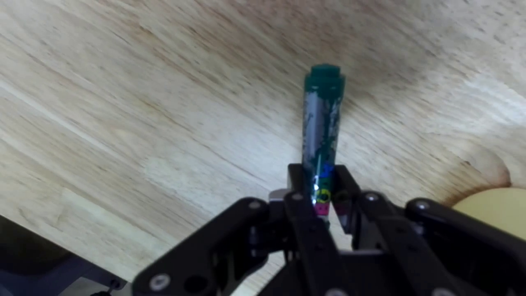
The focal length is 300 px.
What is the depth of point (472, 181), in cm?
21.5
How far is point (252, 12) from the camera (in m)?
0.186
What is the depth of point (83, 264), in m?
0.963
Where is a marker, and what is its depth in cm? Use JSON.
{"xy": [324, 79], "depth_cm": 13.5}
